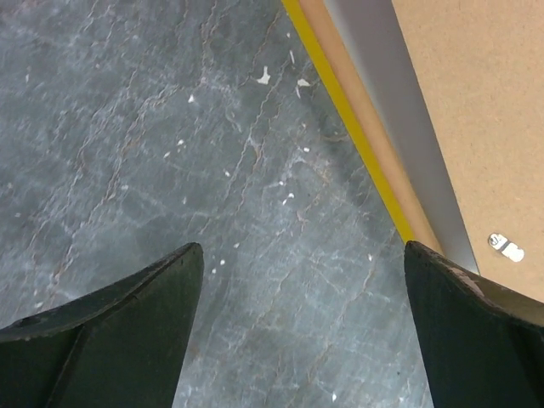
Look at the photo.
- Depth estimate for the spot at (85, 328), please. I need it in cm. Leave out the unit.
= 7.4
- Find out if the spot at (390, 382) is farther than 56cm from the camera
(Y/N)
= N
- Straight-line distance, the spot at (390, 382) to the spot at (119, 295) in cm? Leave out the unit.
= 24.8
